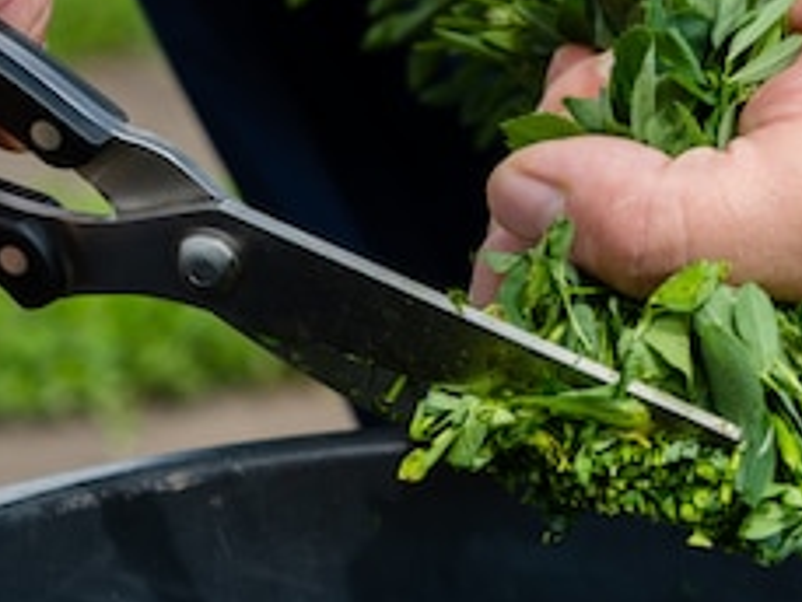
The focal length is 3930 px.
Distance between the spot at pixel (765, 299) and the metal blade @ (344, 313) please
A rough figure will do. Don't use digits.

four inches

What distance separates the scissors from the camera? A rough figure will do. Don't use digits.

thirty-four inches

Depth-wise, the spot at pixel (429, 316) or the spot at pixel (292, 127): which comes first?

the spot at pixel (429, 316)

